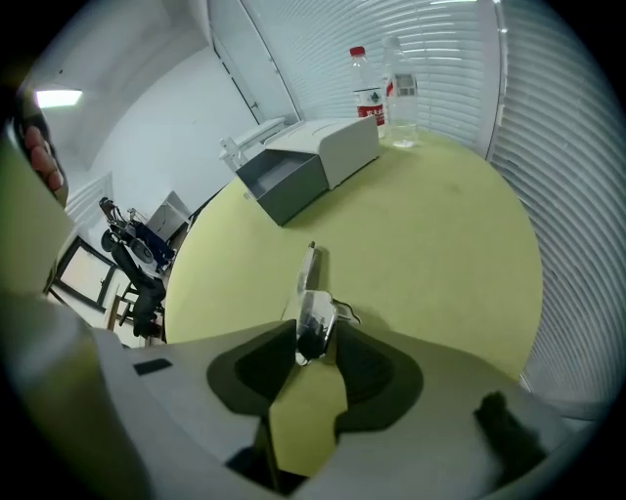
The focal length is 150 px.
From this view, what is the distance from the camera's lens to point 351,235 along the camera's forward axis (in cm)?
18.8

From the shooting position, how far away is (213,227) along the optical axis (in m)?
0.349

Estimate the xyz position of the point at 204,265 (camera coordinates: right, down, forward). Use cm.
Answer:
(-23.5, 3.6, 27.0)

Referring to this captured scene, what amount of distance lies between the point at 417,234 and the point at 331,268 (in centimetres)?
11.2

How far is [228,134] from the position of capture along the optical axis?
209.0cm

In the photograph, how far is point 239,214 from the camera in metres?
0.331

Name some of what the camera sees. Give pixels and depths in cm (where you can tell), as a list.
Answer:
- table [441,244]: 13.9 cm
- red cap [358,52]

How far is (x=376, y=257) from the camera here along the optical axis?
16.1cm

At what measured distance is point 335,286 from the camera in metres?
0.159

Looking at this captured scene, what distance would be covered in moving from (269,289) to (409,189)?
25.2 cm

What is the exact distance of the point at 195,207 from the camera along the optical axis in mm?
2672

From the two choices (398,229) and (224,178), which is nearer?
(398,229)

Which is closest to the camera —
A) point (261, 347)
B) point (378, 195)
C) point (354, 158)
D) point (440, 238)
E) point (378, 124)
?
point (261, 347)

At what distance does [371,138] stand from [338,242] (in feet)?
0.711

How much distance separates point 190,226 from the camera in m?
2.464

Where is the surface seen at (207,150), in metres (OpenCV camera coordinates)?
(-2.030, -1.853, 2.115)

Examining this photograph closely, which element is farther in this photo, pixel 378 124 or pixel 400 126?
pixel 378 124

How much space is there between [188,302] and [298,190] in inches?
11.74
